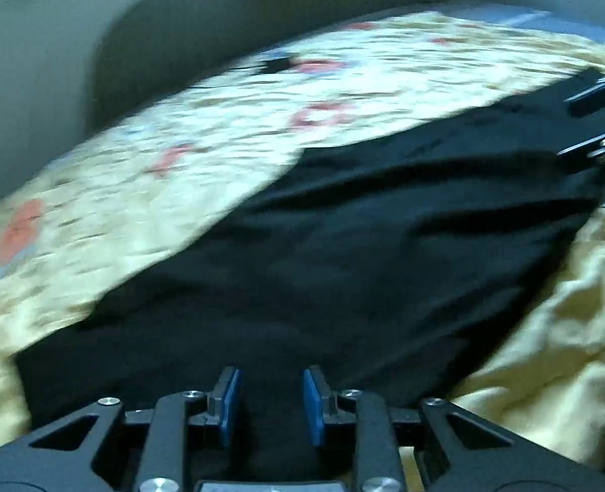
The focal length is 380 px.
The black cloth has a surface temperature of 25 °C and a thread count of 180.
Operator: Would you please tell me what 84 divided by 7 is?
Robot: It is 12.
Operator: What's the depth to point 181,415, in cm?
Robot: I'd say 8.1 centimetres.
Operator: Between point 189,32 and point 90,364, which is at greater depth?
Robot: point 189,32
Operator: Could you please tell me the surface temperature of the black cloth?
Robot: The surface temperature of the black cloth is 25 °C.
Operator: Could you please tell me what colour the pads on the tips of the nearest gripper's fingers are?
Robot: They are blue.
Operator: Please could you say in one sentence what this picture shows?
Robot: It shows a robot gripper in front of a black cloth laid out on a pale, patterned bed cover.
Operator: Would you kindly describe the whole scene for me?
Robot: A dark piece of cloth lies spread out over a pale yellow, wrinkled cover with reddish patches. The two fingers of a gripper reach in from the bottom edge, and parts of another dark device show at the right edge. Behind the cover is a plain greyish surface with a dark shadow on it.
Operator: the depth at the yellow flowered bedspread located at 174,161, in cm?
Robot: Roughly 45.5 centimetres from the viewpoint.
